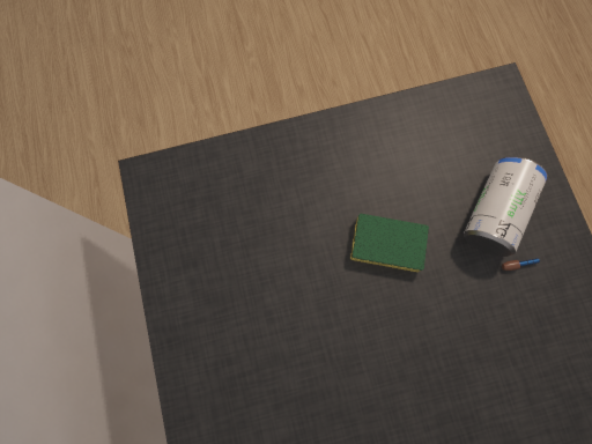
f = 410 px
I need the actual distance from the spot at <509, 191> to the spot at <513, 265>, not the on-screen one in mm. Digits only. 104
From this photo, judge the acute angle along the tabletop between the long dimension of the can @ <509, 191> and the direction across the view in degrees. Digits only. 62
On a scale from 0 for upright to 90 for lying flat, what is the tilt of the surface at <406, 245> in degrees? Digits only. 90
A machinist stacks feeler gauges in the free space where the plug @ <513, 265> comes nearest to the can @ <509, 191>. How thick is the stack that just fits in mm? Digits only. 14
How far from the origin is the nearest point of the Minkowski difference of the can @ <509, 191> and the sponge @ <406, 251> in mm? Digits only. 46
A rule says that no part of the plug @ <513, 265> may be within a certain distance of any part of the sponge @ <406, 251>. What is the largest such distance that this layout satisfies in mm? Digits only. 109
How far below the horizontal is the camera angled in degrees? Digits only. 77
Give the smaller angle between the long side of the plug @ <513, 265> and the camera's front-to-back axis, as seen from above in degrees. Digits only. 82
